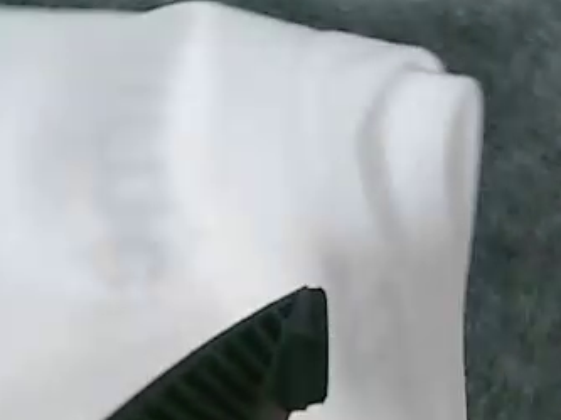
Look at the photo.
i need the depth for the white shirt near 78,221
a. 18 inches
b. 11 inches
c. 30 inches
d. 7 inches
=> d
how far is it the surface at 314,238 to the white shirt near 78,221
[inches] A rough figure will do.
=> 2 inches
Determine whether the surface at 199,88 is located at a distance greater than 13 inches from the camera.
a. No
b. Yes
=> a
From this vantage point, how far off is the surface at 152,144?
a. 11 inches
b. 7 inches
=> b
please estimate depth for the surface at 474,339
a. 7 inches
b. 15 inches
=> a
